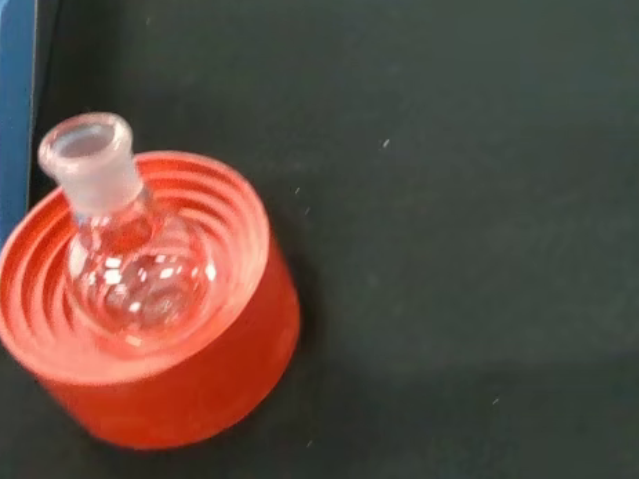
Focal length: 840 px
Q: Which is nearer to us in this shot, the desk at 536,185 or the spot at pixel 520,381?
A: The spot at pixel 520,381
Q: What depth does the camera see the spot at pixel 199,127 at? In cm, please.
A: 38.3cm
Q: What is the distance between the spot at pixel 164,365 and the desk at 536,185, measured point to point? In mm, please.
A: 164mm
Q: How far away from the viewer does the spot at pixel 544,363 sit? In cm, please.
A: 28.4cm
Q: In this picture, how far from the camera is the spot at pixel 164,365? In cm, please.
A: 25.3cm
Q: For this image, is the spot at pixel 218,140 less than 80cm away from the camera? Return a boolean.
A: True
